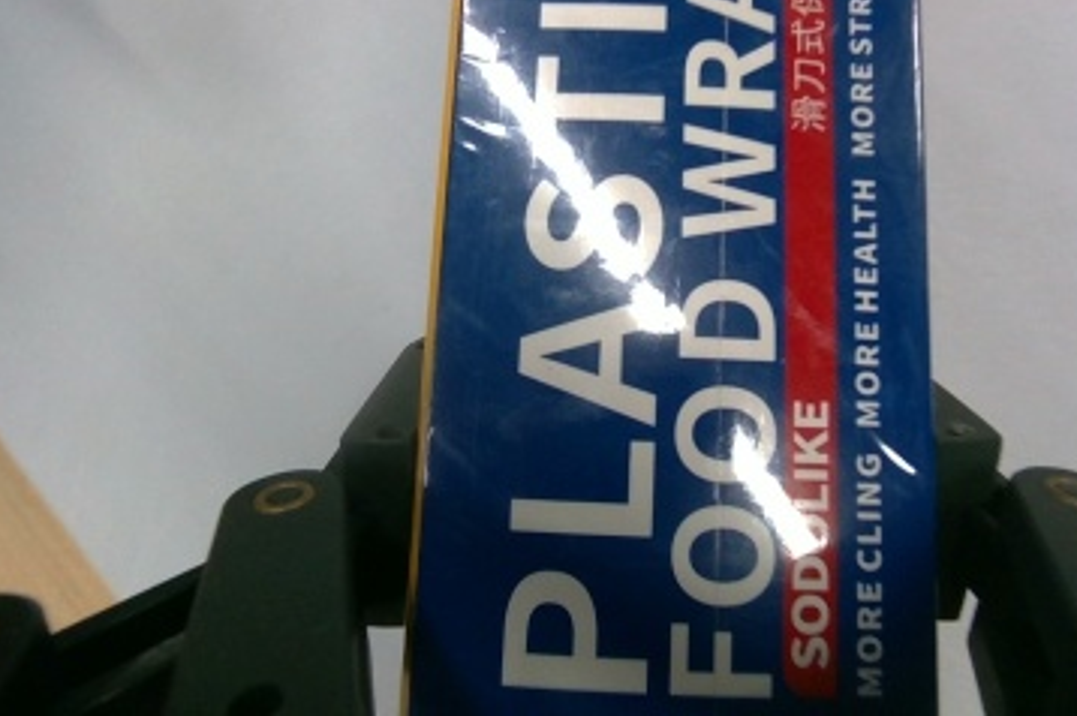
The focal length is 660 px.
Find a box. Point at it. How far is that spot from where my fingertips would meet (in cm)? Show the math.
Where the fingertips would meet: pixel (655, 392), depth ~ 11.2 cm
Box: pixel (672, 552), depth ~ 7.0 cm
Ahead = object depth - fingertip depth = 7.0 - 11.2 = -4.2 cm
Right of the fingertips ~ -0.1 cm
Down from the fingertips ~ 1.5 cm
Distance = sqrt(ahead**2 + right**2 + down**2) = sqrt((-4.2)**2 + (-0.1)**2 + 1.5**2) = 4.5 cm
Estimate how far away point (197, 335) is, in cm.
17.5
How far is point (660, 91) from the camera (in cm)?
7.8
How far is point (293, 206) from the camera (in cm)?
17.8
